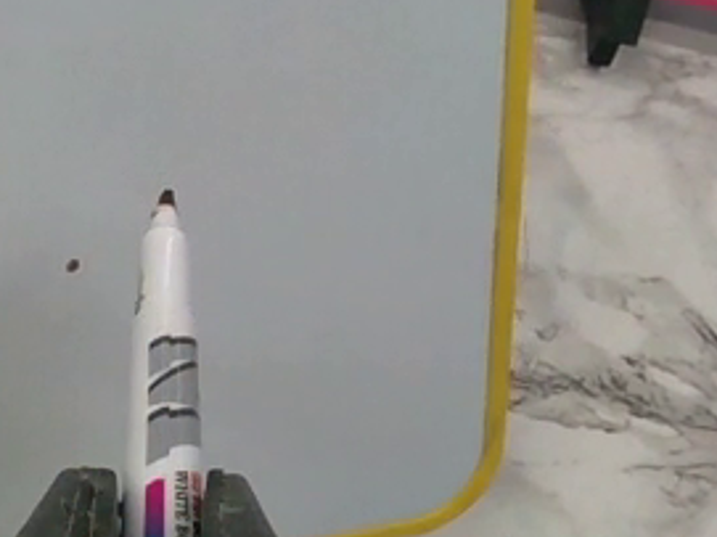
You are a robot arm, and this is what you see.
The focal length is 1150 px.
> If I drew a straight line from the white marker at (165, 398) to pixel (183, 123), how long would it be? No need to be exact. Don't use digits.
Ten centimetres
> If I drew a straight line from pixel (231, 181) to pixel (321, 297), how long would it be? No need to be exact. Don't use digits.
Four centimetres
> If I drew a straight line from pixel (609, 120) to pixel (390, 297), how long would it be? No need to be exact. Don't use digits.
Eighteen centimetres
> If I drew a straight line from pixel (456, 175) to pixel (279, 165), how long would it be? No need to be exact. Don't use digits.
Four centimetres
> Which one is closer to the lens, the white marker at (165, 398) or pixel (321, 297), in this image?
The white marker at (165, 398)
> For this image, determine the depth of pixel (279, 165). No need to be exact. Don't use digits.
Twenty-six centimetres
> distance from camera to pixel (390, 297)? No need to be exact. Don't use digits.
Twenty-eight centimetres
